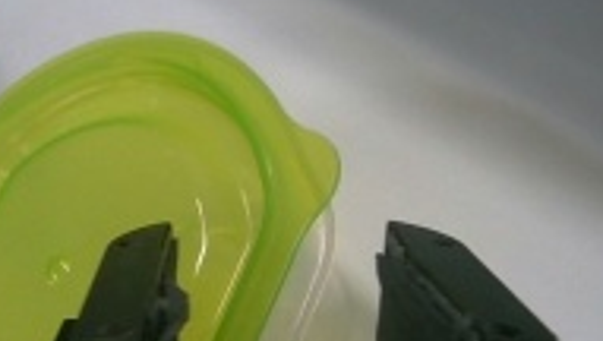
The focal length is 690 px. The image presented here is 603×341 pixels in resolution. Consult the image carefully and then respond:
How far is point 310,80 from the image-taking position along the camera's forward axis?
205mm

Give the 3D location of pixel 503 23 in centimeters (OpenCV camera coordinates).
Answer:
(5.0, -3.6, 18.4)

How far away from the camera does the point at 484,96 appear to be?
0.579ft

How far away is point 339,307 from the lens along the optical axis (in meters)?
0.167

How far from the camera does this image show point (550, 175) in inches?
6.28

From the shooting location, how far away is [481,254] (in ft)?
0.518

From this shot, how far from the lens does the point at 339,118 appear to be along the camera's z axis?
19.4 centimetres

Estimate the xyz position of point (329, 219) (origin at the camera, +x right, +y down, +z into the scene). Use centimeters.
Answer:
(0.7, 1.3, 17.7)

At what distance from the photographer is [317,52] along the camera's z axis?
0.208 m

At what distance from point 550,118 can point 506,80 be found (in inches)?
0.62

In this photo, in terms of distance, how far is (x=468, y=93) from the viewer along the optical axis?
0.179m

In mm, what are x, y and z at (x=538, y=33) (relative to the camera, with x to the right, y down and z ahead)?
(56, -33, 178)

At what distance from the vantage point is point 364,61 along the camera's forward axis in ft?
0.651
